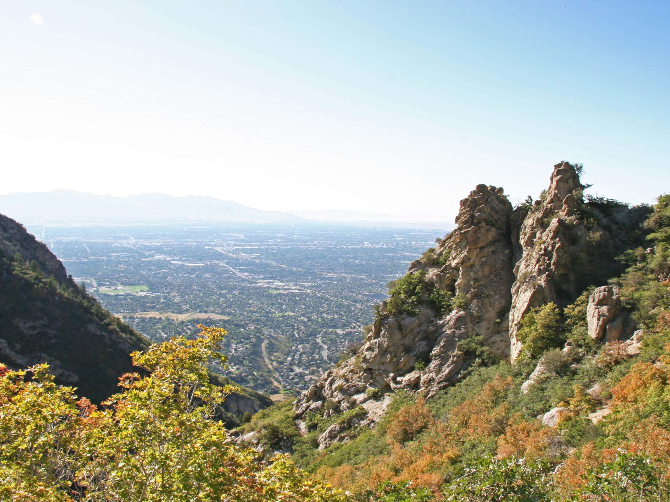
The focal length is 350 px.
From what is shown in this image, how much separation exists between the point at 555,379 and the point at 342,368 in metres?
16.4

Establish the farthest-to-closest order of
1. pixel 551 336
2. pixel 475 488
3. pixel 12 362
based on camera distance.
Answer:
1. pixel 12 362
2. pixel 551 336
3. pixel 475 488

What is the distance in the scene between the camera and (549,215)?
20094 millimetres

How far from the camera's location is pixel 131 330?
56812mm

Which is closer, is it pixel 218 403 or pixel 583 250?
pixel 218 403

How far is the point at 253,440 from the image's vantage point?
24031 millimetres

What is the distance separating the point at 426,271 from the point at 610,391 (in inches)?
566

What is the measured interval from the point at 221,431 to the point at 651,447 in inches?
391

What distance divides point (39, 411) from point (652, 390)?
50.7 feet

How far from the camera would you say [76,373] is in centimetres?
4159

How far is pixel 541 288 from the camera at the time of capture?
17.7 metres

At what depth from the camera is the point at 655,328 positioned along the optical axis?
1260 cm

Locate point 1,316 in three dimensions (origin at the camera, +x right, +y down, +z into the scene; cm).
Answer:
(-4012, 785, 4219)

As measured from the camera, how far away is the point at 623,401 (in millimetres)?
10070

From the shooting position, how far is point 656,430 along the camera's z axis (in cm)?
804

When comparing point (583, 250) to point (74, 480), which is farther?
point (583, 250)

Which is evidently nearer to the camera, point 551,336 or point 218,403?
point 218,403

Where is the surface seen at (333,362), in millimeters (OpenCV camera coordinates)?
(-443, 25218, 79250)

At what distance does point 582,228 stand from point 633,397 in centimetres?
1148

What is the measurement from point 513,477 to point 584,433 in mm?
4397

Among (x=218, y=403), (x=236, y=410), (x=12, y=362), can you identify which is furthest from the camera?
(x=236, y=410)

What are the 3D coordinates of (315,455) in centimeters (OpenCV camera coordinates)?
(-109, 1157, 1988)

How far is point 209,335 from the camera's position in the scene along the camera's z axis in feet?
35.9
